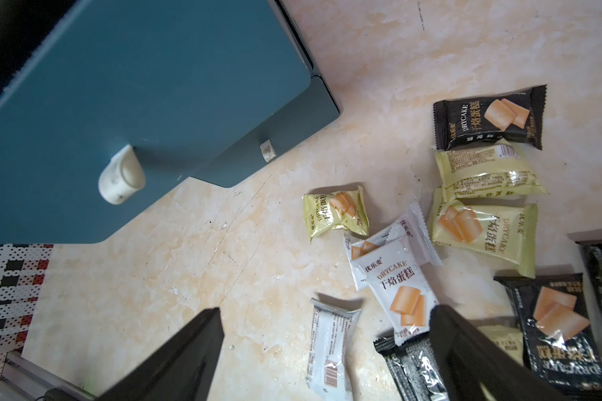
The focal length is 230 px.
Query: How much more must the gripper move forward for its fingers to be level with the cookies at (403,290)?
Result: About 0.077 m.
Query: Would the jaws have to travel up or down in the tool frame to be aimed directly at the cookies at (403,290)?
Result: Down.
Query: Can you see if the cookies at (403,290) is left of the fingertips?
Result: No.
